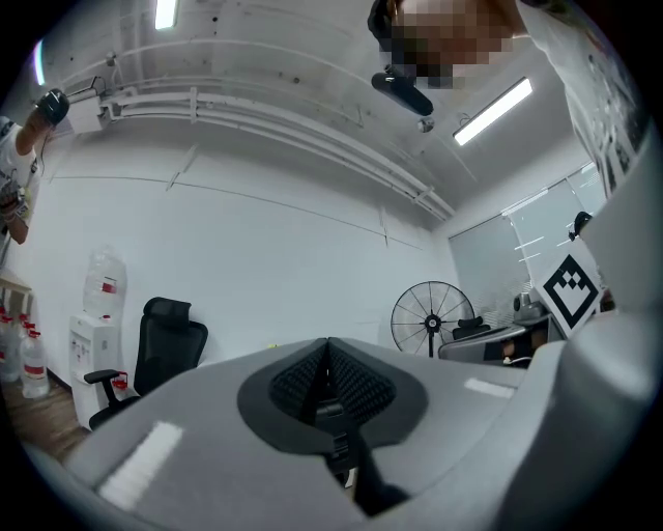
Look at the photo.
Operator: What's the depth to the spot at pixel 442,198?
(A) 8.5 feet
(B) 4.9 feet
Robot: A
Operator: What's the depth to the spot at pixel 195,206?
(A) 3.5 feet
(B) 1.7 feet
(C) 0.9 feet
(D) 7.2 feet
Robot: A
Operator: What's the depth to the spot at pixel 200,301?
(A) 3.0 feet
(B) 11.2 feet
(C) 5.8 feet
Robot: A
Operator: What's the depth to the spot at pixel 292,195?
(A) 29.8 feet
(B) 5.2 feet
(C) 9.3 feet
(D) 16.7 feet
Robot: B
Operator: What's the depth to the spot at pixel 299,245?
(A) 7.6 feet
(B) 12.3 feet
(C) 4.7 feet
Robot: C
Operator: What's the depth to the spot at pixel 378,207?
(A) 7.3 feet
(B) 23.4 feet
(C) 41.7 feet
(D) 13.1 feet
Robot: A
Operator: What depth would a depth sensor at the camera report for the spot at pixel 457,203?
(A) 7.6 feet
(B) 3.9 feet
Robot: A
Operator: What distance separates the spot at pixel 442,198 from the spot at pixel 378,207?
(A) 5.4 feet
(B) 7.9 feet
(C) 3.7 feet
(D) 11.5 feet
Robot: A
